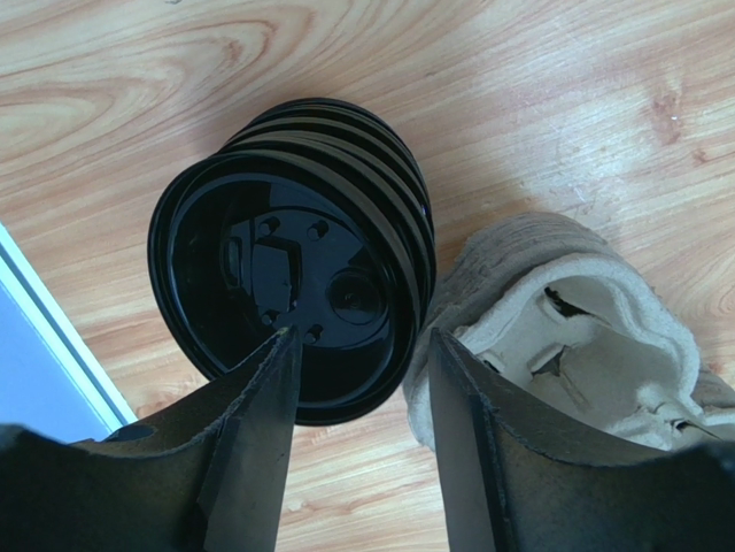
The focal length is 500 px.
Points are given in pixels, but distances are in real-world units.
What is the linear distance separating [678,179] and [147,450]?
0.27 meters

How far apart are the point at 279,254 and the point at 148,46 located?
12.3 cm

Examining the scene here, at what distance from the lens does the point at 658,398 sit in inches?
8.17

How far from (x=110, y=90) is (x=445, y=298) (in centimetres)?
17.1

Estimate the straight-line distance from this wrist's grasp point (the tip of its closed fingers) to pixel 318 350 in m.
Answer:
0.03

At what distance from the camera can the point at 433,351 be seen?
0.14 m

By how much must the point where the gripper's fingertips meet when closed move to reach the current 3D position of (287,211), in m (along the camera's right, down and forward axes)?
(-0.024, -0.040, 0.004)

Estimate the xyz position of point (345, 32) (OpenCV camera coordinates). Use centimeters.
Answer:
(-1.0, -10.4, 21.2)

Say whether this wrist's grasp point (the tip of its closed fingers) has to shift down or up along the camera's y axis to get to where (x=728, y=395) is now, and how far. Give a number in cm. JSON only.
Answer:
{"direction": "down", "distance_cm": 3.3}

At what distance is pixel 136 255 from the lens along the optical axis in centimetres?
25.3

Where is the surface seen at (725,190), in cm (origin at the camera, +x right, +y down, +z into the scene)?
(18.5, -4.4, 25.4)

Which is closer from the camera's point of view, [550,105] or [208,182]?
[208,182]

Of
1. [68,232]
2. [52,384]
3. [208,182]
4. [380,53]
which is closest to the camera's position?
[208,182]

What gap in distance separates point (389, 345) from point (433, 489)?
23.2 centimetres

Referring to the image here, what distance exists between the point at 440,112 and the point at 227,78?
0.315 ft

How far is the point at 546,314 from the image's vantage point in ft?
0.74

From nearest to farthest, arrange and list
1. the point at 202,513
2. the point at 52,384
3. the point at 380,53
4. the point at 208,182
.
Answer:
the point at 202,513 < the point at 208,182 < the point at 380,53 < the point at 52,384

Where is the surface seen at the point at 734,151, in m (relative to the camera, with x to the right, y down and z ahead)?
(0.183, -0.062, 0.244)

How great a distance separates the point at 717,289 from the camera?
0.28 metres

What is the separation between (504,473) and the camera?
0.07 m

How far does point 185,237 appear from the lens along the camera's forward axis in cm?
15.4

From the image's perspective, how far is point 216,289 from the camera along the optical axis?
169 millimetres

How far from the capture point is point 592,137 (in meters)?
0.24

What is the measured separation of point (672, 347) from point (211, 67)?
22.2cm

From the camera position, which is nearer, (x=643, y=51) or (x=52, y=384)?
(x=643, y=51)

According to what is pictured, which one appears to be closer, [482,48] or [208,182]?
[208,182]

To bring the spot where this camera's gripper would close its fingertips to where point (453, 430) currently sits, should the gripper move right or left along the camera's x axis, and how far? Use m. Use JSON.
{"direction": "right", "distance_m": 0.020}
